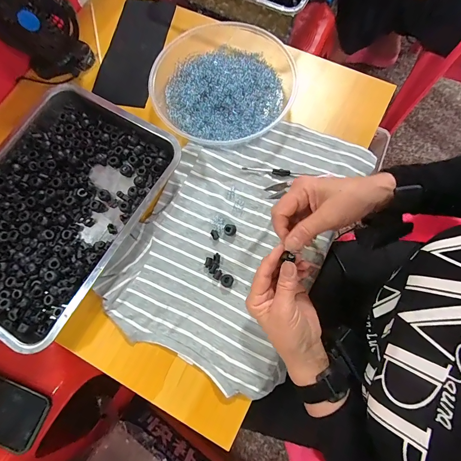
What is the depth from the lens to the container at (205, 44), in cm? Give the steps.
Opposite edges: (148, 83), (298, 83)
Actual size across the view ≈ 24.3 cm
Size in the image = 298 - 148 = 150 px
Focal length ≈ 300 px
Distance = focal length * actual size / size in the image = 300 * 24.3 / 150 = 48.6 cm
